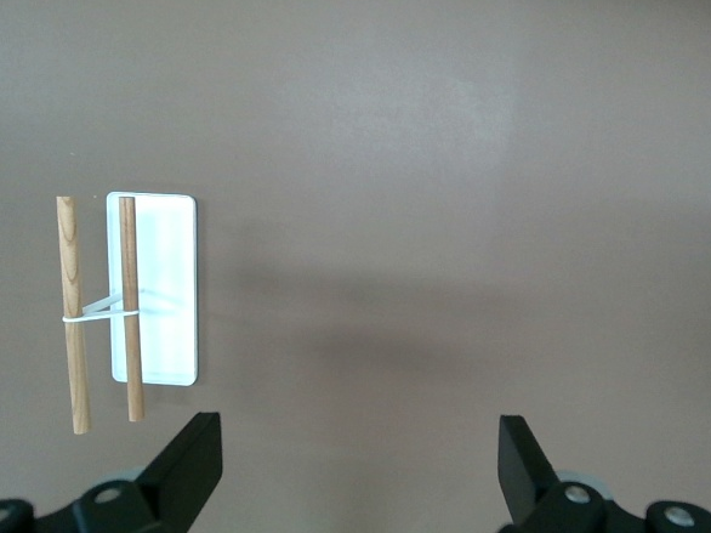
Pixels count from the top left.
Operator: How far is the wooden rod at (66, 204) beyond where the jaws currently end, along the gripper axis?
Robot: Counting only the direction the gripper points, the wooden rod at (66, 204) is ahead of the jaw tips by 245 mm.
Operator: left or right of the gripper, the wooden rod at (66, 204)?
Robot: Relative to the end effector, the wooden rod at (66, 204) falls on the left.
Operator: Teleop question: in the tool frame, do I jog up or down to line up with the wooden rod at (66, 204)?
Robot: For pointing at the wooden rod at (66, 204), the required vertical shift in the gripper's own frame is up.
